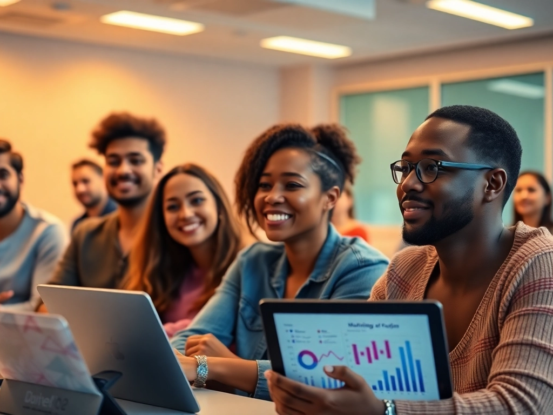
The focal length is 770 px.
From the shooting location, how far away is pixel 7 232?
3.43 meters

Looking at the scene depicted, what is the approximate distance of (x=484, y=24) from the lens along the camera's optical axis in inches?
238

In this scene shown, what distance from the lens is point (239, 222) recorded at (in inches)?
116

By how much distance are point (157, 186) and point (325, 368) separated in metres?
1.81

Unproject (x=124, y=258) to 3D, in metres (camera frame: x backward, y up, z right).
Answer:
(-3.24, -0.21, -0.64)

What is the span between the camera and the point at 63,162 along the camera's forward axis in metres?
6.65

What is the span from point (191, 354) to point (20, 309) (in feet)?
4.11

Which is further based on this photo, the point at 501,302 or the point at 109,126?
the point at 109,126

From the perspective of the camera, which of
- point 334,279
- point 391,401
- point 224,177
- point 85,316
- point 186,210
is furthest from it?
point 224,177

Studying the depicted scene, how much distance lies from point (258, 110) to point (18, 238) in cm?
493

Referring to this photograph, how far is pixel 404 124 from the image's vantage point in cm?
764

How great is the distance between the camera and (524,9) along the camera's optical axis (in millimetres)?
5602

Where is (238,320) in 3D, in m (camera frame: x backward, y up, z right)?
(-2.40, -0.35, -0.12)

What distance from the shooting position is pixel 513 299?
4.85 feet

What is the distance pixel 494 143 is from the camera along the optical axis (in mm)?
1625

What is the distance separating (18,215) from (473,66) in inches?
191

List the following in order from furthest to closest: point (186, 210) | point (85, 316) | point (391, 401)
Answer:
point (186, 210)
point (85, 316)
point (391, 401)

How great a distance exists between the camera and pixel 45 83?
258 inches

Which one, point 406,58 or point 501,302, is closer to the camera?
point 501,302

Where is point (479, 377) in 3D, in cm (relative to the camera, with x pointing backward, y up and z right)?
(-152, -33, 40)

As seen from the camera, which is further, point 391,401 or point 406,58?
point 406,58

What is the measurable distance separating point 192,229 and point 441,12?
11.5 feet

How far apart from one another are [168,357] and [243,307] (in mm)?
931
